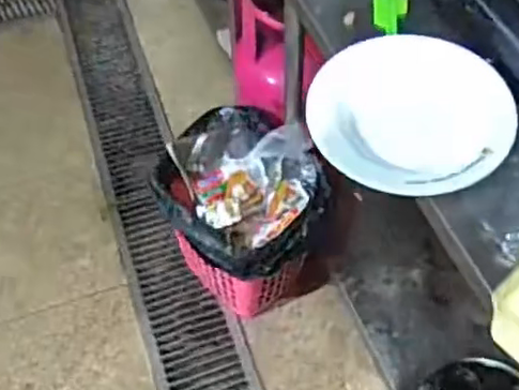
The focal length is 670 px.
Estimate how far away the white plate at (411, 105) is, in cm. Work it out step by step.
Edges: (304, 115), (517, 115)
True span ≈ 25.9 cm
Span in pixels = 517 - 304 = 213 px
Distance = focal length · true span / span in pixels = 670 · 25.9 / 213 = 81.5 cm
